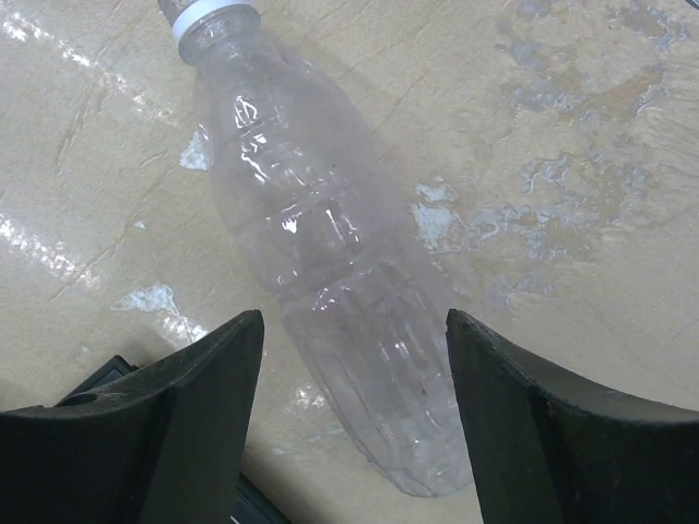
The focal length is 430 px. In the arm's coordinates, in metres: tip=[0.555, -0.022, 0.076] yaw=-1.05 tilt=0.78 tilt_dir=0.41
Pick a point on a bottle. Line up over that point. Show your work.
Bottle: pixel (347, 297)
Where the gripper would land: (346, 303)
Error right in the picture ≈ 0.001 m
Error up in the picture ≈ 0.002 m
Picture right, in the arm's axes = (cos(yaw), sin(yaw)) = (cos(-1.05), sin(-1.05)) = (0.498, -0.867)
Picture up, in the arm's axes = (-sin(yaw), cos(yaw)) = (0.867, 0.498)
Move = error right × picture right + error up × picture up = 0.001 × (0.498, -0.867) + 0.002 × (0.867, 0.498) = (0.002, 0.000) m
Target = tip + move = (0.555, -0.022) + (0.002, 0.000) = (0.557, -0.022) m
Distance to move = √(0.002² + 0.000²) = 0.002 m
Lined up before the move (within 0.02 m)? 0.002 < 0.02, so yes
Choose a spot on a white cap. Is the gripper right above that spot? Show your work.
White cap: pixel (180, 26)
Where the gripper would land: (346, 303)
Error right in the picture ≈ -0.058 m
Error up in the picture ≈ 0.099 m
Picture right, in the arm's axes = (cos(yaw), sin(yaw)) = (cos(-1.05), sin(-1.05)) = (0.498, -0.867)
Picture up, in the arm's axes = (-sin(yaw), cos(yaw)) = (0.867, 0.498)
Move = error right × picture right + error up × picture up = -0.058 × (0.498, -0.867) + 0.099 × (0.867, 0.498) = (0.057, 0.100) m
Target = tip + move = (0.555, -0.022) + (0.057, 0.100) = (0.612, 0.078) m
Distance to move = √(0.057² + 0.100²) = 0.115 m
Lined up (within 0.02 m)? 0.115 ≥ 0.02, so no
